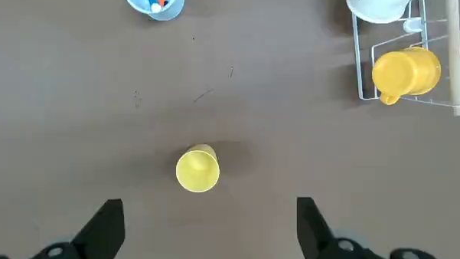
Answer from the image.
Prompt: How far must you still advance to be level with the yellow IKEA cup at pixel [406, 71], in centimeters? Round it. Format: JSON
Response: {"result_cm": 27}

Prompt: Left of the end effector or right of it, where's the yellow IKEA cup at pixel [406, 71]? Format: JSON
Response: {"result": "right"}

